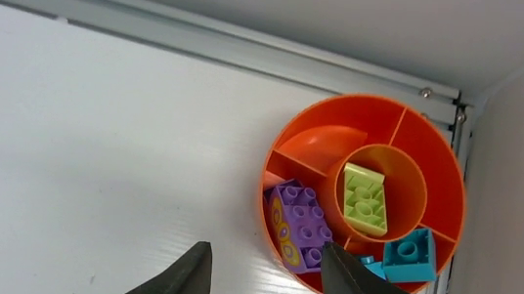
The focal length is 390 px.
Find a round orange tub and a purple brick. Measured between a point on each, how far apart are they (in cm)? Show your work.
Round orange tub: at (371, 132), depth ≈ 33.1 cm
Purple brick: at (301, 230), depth ≈ 24.4 cm
Difference in the image plane ≈ 10.1 cm
Depth difference = 33.1 - 24.4 = 8.7 cm
Distance = √(difference in the image plane² + depth difference²) = √(10.1² + 8.7²) = 13.3 cm
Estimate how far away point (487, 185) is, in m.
0.38
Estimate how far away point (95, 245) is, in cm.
32.4
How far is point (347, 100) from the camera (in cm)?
27.7
